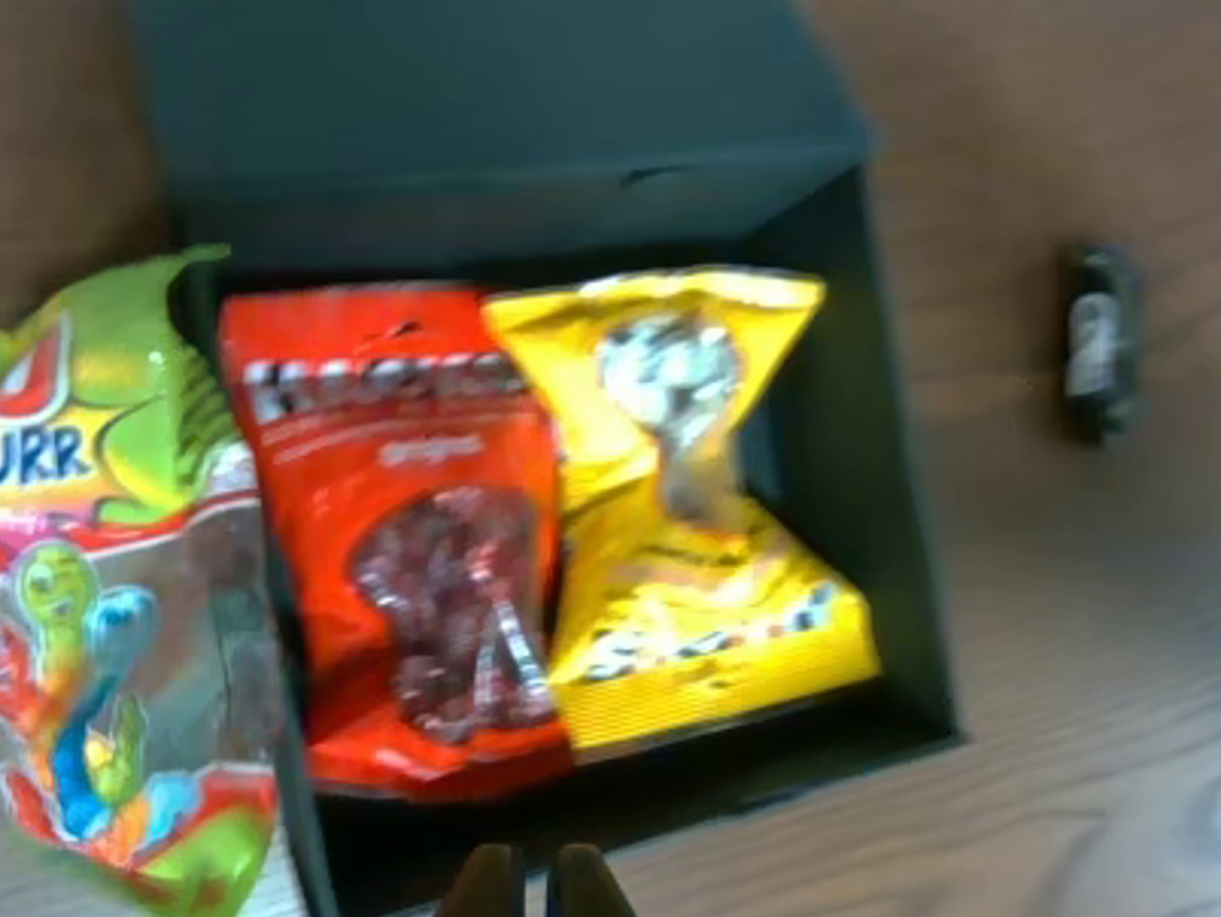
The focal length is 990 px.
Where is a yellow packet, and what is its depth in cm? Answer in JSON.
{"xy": [709, 620], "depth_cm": 29.7}
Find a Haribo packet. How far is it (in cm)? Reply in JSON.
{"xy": [80, 502], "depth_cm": 21.6}
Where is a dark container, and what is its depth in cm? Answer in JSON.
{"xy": [554, 141], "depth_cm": 26.0}
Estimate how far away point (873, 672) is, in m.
0.32
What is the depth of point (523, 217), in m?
0.29
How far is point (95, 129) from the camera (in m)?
0.30
